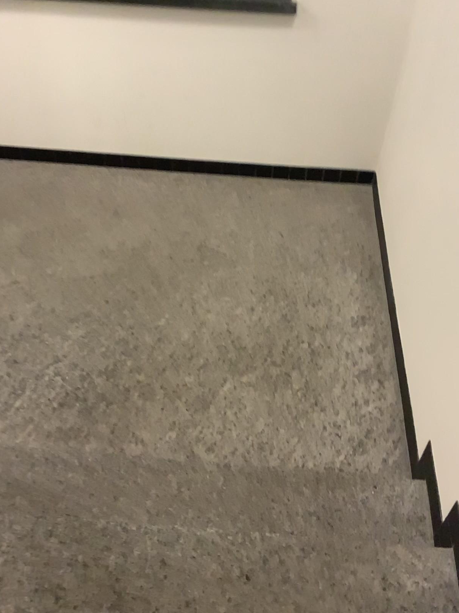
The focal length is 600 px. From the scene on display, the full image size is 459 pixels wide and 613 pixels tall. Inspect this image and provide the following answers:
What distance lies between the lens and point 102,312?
283cm

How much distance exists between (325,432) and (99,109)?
2134mm

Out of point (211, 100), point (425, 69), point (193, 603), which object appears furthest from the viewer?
point (211, 100)

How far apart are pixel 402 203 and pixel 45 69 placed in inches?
78.0

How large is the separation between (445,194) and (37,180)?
239 cm

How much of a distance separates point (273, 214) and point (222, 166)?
0.47 meters

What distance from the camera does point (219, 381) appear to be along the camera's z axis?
8.42 ft

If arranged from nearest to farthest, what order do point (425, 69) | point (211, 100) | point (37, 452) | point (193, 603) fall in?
1. point (193, 603)
2. point (37, 452)
3. point (425, 69)
4. point (211, 100)

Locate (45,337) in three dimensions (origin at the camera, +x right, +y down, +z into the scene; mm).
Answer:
(-820, 140, 2715)

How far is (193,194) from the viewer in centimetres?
343

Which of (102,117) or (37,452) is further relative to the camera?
(102,117)

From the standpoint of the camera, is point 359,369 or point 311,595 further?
point 359,369

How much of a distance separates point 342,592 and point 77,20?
2772mm

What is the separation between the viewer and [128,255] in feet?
10.2

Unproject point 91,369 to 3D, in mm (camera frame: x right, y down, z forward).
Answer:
(-589, 268, 2596)

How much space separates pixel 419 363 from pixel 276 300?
817 mm

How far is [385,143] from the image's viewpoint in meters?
3.19

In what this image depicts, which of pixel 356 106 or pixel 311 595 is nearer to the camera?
pixel 311 595

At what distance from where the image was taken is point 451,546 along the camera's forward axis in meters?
1.82

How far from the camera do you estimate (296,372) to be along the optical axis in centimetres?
261

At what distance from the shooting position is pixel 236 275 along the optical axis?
3013 millimetres

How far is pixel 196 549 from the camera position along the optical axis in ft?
5.86

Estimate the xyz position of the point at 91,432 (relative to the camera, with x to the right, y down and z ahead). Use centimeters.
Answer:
(-53, 49, 236)
